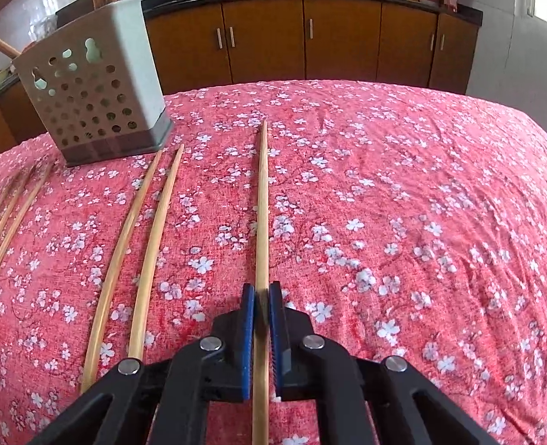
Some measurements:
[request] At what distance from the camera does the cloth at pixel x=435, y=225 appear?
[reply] It's roughly 15.6 cm from the lens.
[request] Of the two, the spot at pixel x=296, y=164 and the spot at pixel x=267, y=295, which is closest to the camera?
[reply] The spot at pixel x=267, y=295 is closer.
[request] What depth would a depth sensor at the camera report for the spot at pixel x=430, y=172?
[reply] Roughly 19.4 cm from the viewpoint.
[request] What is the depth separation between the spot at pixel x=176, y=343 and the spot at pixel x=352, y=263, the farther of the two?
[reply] 2.6 cm farther.
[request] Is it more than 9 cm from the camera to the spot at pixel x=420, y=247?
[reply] yes
